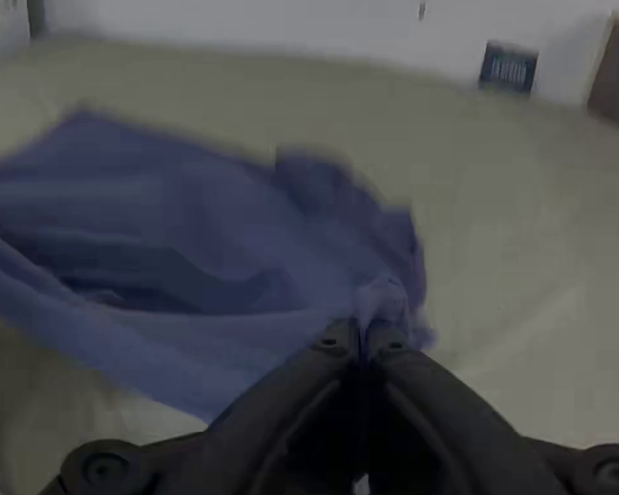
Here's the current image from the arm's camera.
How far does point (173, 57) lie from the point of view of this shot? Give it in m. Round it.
0.89
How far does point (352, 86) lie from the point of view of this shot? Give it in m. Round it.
0.79
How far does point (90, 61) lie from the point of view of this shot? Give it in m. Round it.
0.83
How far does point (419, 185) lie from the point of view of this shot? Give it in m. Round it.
0.48
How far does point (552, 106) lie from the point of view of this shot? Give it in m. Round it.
0.80
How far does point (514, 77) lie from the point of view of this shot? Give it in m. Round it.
0.93
